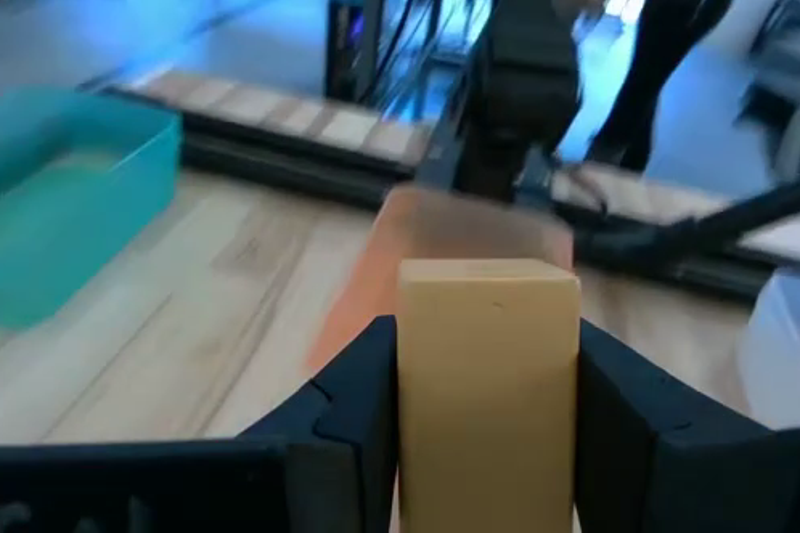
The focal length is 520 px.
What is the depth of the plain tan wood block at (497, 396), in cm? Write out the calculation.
Physical span ≈ 2.8 cm
Edge pixels: (400, 396), (574, 396)
Apparent span = 574 - 400 = 174 px
Distance = focal length * physical span / apparent span = 520 * 2.8 / 174 = 8.4 cm
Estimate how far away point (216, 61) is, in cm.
259.1
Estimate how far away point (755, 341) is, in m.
0.353
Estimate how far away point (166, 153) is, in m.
0.384
